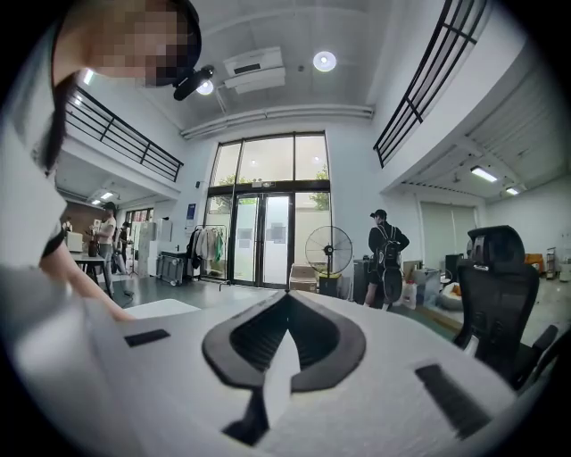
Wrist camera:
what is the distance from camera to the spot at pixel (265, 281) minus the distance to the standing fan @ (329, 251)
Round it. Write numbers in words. one hundred two centimetres
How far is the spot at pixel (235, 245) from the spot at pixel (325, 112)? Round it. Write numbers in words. four hundred forty-six centimetres
